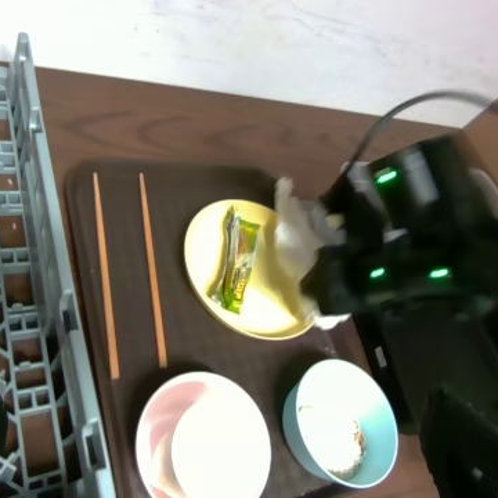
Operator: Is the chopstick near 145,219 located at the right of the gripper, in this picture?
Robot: No.
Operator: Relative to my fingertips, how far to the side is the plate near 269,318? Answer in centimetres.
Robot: 7.1 cm to the right.
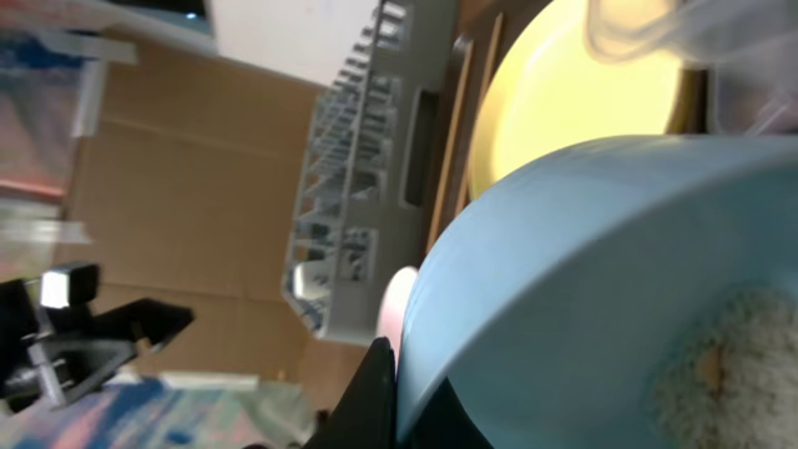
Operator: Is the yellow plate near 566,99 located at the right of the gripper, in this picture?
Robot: Yes.
